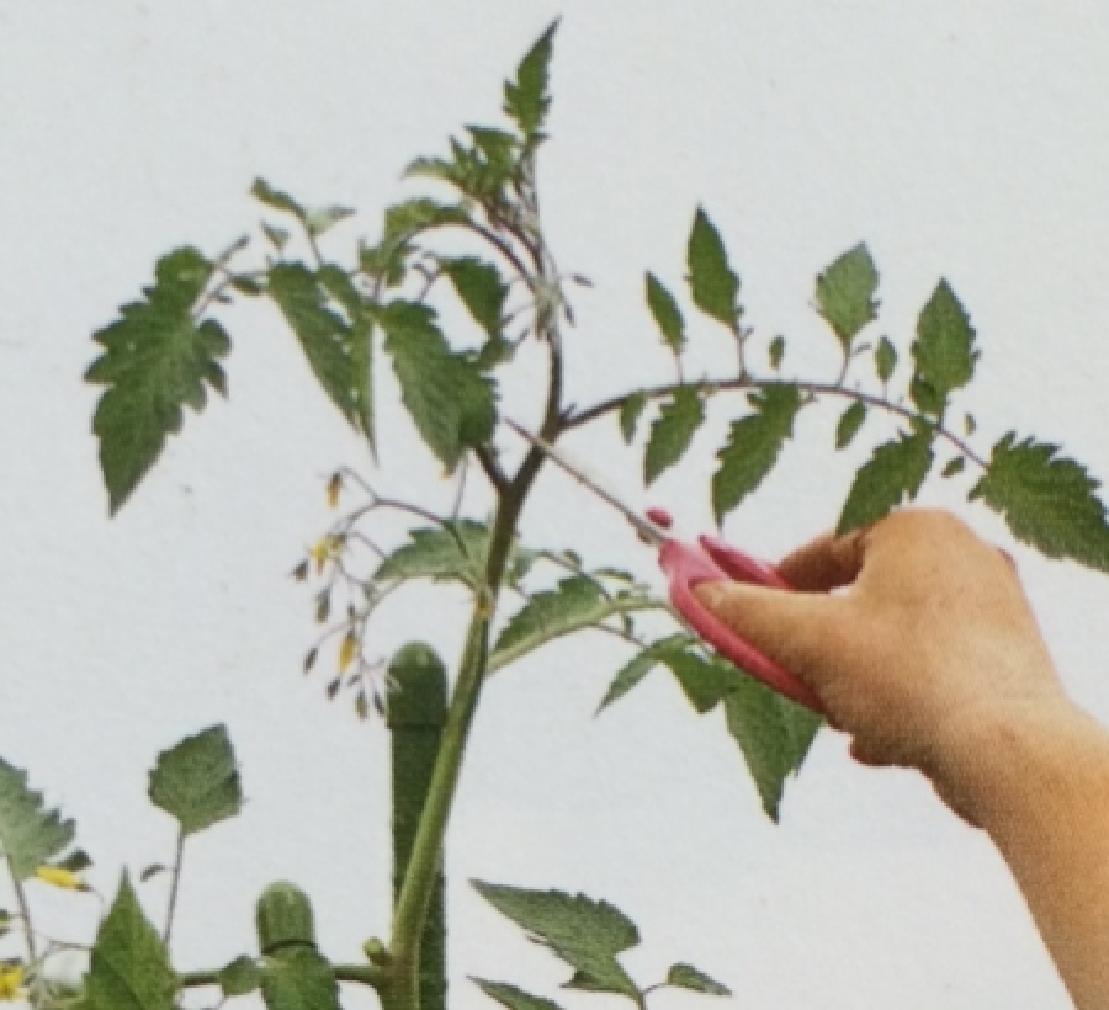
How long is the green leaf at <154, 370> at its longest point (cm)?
9.3 centimetres
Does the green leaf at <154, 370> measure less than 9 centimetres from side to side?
Yep
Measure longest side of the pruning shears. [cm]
16.2 centimetres
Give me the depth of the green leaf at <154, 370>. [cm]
94.7 centimetres
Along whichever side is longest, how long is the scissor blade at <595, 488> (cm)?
7.8 centimetres
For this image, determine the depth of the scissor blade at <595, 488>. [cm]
105.7 centimetres
